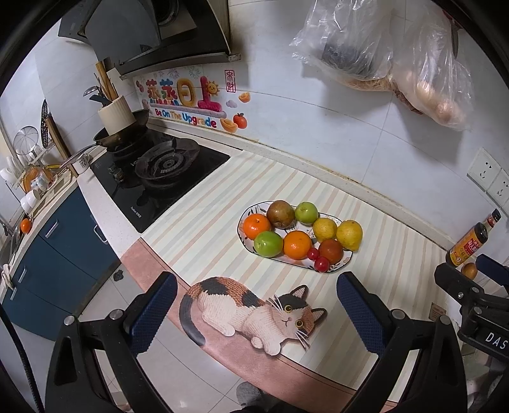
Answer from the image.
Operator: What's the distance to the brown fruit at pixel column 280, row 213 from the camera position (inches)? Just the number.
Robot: 17.0
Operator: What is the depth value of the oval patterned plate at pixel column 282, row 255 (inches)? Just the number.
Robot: 16.5
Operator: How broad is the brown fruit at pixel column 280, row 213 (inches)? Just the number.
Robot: 2.5
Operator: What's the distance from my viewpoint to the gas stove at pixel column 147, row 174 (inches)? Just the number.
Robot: 23.3
